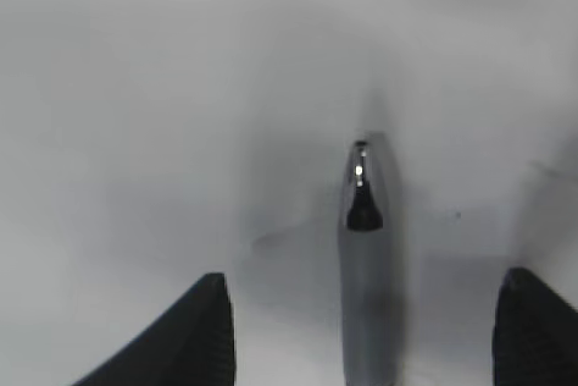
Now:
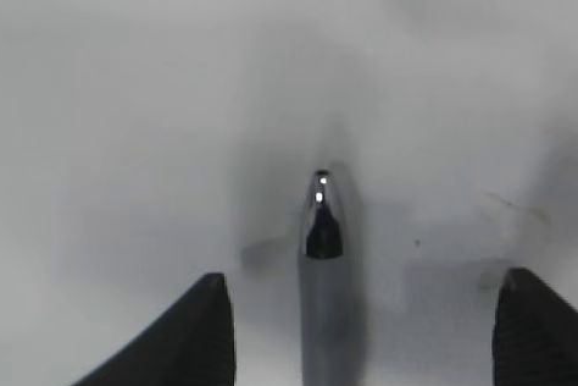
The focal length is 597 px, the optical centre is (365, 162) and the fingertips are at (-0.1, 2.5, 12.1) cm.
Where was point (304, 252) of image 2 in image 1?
[344, 224]
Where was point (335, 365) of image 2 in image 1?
[376, 339]
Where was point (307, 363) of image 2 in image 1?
[348, 335]
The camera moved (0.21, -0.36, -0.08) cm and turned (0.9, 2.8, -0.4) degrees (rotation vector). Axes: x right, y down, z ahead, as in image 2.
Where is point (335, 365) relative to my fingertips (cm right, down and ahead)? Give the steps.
Match in image 1: (376, 339)
Lens distortion: small
Corrected for the turn = (376, 339) rotated by (-0.9, -2.8, 0.4) degrees = (346, 349)
Parallax in y = 349 - 365 = -16 px
Pixels from centre = 349 - 162 = 187 px
Depth = (focal length × move down - pixels from centre × move ahead) / parallax = (597 × (-0.36) - 187 × (-0.08)) / (-16) = (-214.92 - (-14.96)) / (-16) = -199.96 / (-16) = 12.5 cm
Right of the camera = (x - centre x) × depth / focal length = (335 - 365) × 12.5 / 597 = -0.6 cm
Down from the camera = (y - centre y) × depth / focal length = (365 - 162) × 12.5 / 597 = 4.3 cm
Offset = (right, down, depth) - fingertips = (-0.6, 4.3, 12.5) - (-0.1, 2.5, 12.1) = (-0.5, 1.8, 0.4) cm
Is that point where the fingertips would close? maybe
